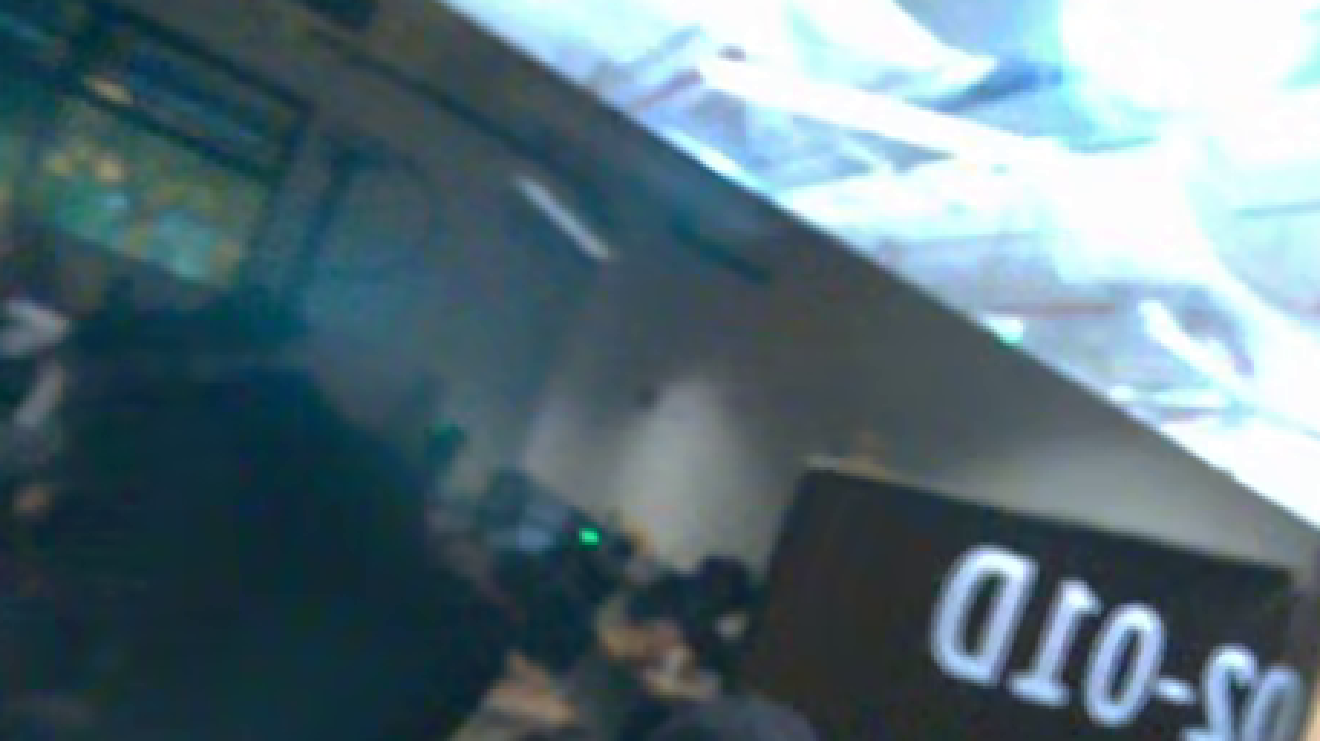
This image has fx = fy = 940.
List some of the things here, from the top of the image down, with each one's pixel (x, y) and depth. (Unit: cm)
- ceiling light: [840, 105]; 50.7 cm
- ceiling light: [1209, 358]; 67.9 cm

